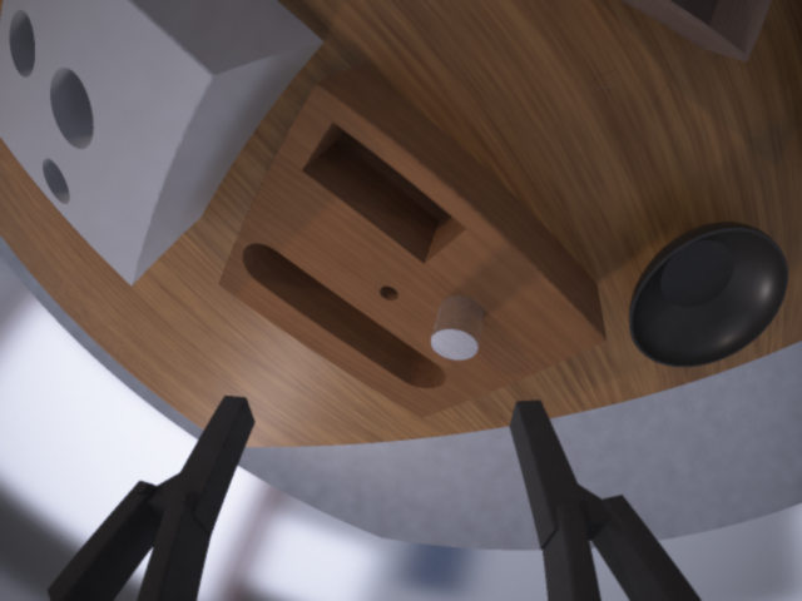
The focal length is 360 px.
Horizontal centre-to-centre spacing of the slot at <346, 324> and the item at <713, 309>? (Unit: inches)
7 in
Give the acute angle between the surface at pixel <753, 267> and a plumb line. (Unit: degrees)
53 deg
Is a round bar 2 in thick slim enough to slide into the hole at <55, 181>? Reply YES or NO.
NO
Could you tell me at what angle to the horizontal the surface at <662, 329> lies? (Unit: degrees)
42 deg
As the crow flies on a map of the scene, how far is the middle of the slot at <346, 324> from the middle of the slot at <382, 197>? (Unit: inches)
3 in
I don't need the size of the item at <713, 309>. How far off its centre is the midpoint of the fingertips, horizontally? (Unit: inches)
5 in
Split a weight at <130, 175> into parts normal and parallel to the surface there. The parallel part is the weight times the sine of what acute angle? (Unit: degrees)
0 deg
